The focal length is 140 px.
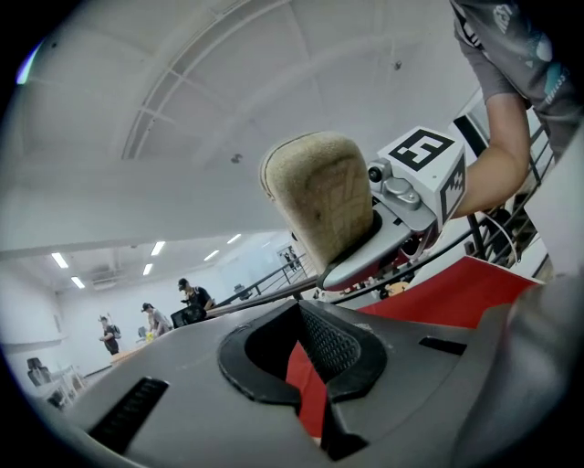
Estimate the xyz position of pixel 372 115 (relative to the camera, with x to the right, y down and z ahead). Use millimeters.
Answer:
(2158, -3270, 2944)

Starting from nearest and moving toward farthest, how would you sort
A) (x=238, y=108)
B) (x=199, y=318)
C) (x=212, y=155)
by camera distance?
(x=199, y=318) < (x=238, y=108) < (x=212, y=155)

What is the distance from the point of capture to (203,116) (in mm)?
1608

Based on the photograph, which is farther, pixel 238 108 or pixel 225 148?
pixel 225 148

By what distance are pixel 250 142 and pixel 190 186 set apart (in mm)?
1537

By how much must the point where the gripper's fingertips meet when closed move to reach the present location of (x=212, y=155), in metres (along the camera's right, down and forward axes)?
(-1.717, -1.580, 2.246)

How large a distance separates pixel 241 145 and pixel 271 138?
27.77 inches

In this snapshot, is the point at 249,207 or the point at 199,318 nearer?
the point at 199,318

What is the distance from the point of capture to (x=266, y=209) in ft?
14.61

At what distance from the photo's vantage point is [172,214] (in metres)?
1.85

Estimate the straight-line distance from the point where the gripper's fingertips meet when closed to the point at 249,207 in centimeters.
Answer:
392.6

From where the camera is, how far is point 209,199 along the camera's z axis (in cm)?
265.8

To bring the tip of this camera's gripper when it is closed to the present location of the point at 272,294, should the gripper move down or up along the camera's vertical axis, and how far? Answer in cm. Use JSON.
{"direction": "down", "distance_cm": 49.6}

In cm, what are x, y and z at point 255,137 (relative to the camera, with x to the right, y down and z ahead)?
(-86.2, -199.1, 256.3)

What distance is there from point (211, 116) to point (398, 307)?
3.22 meters

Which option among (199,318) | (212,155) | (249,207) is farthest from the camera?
(249,207)

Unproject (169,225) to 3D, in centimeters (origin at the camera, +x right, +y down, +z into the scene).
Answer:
(-204.4, -9.2, 176.7)

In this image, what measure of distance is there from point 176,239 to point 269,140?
2.74m

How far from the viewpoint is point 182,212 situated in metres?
2.04

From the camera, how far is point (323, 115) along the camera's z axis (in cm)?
272.6

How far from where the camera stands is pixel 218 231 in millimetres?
2723

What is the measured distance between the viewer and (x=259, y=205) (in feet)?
13.46

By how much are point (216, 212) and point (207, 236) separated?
60.6 centimetres

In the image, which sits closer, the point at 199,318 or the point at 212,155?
the point at 199,318

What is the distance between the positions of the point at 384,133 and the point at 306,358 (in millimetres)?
6006

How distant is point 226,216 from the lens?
3008mm
